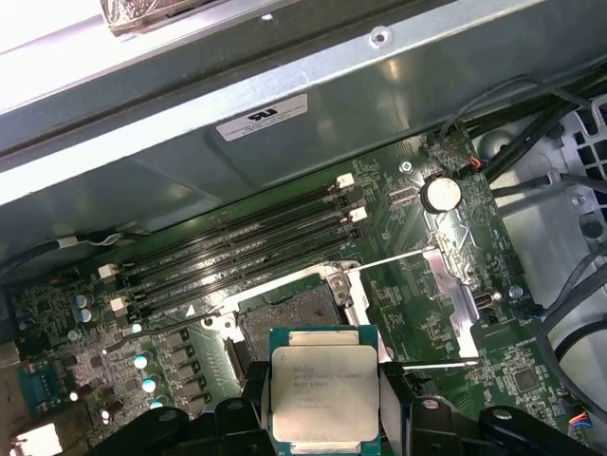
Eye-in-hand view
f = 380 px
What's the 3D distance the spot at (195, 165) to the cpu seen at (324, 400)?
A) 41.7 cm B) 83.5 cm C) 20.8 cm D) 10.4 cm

D

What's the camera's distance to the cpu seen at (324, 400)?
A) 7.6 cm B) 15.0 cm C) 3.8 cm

B

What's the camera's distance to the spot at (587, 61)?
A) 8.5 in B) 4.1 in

A

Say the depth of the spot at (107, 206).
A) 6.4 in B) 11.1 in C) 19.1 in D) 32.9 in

A

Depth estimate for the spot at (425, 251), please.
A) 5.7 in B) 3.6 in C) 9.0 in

C

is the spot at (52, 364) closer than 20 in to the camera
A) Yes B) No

A

